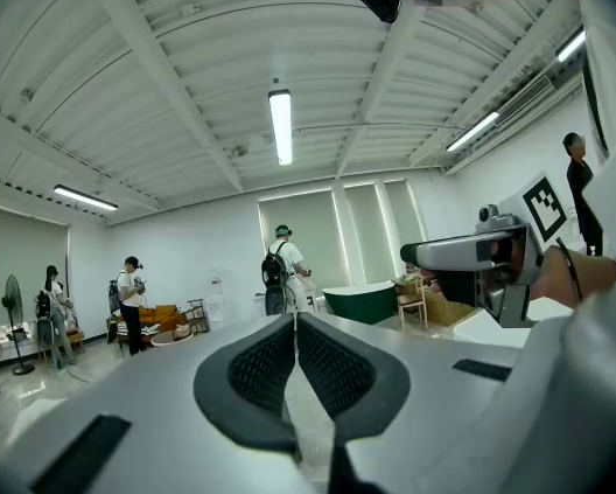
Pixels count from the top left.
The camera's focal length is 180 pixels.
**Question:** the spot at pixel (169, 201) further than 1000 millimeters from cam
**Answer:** yes

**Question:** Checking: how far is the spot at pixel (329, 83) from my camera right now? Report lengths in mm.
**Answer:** 1338

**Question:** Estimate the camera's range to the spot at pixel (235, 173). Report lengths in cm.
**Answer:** 260.4

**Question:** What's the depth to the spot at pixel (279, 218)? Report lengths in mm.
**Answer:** 3382

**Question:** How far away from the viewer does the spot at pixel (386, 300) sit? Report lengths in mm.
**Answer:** 2830

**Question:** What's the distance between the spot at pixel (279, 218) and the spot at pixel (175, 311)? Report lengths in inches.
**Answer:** 106.2

